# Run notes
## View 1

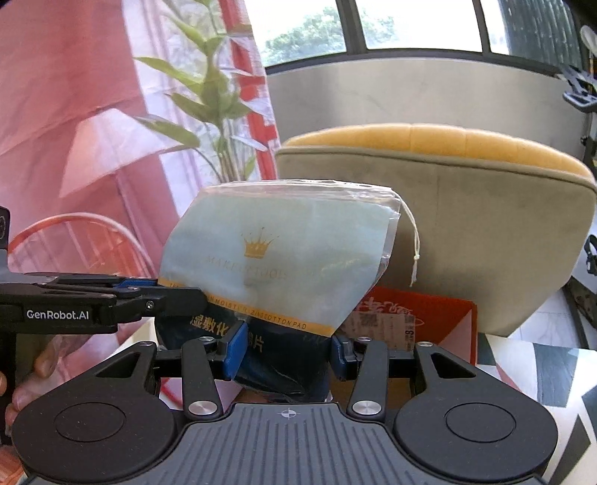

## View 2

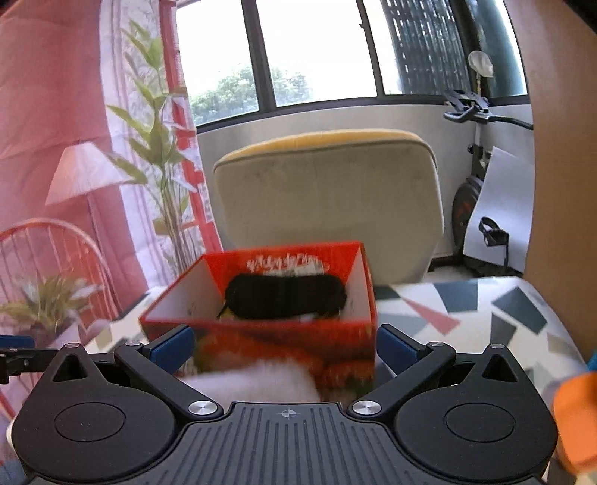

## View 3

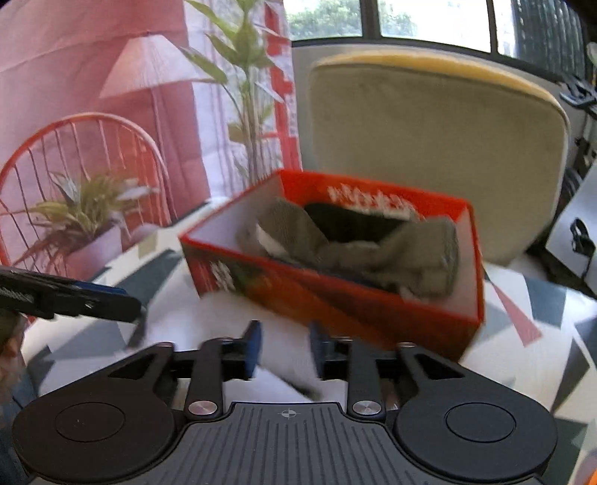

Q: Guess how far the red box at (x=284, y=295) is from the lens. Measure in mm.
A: Around 253 mm.
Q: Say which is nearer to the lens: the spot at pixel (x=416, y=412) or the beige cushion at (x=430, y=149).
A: It looks like the spot at pixel (x=416, y=412) is nearer.
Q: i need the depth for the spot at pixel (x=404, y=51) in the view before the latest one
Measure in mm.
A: Its depth is about 1351 mm.
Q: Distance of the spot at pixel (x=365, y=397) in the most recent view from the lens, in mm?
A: Depth: 62 mm.
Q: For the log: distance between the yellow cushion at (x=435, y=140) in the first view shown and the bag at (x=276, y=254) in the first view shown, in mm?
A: The distance is about 177 mm.
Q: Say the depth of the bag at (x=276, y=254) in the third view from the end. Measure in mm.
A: The depth is 147 mm.
